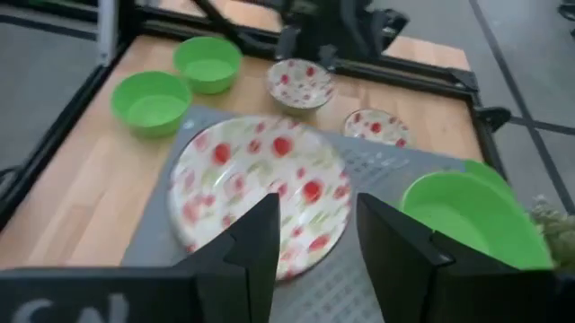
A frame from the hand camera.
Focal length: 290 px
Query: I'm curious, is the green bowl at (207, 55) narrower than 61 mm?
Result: No.
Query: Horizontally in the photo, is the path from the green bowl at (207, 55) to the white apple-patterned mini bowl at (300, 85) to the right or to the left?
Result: Right.
